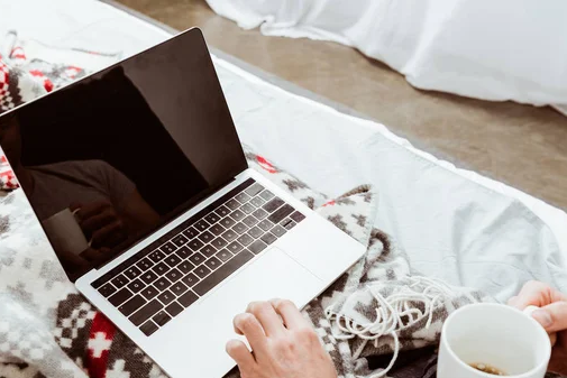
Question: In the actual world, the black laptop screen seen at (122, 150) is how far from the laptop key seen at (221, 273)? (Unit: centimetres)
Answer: roughly 19.4 centimetres

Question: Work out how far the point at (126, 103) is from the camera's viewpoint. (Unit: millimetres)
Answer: roughly 1156 millimetres

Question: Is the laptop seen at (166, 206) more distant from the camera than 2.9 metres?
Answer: no

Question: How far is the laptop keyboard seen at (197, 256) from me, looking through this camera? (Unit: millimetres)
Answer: roughly 1176 millimetres

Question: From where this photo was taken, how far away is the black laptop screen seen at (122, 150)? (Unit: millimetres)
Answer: roughly 1160 millimetres

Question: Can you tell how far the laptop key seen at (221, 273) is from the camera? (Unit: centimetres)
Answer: roughly 116.2 centimetres

